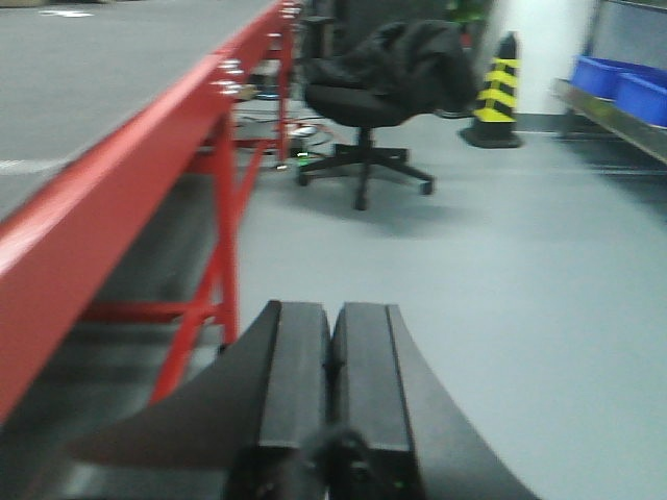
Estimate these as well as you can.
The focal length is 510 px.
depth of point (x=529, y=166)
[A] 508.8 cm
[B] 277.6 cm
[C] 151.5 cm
B
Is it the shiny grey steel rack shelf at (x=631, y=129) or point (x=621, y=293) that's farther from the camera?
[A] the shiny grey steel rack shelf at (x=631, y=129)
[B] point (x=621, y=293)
A
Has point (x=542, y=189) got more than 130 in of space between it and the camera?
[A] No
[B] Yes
A
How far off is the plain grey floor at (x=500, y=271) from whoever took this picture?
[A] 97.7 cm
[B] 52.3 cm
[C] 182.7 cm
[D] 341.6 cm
C
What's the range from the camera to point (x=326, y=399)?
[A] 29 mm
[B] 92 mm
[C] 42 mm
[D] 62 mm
B
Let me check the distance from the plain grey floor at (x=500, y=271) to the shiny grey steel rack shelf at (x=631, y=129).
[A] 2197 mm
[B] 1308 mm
B
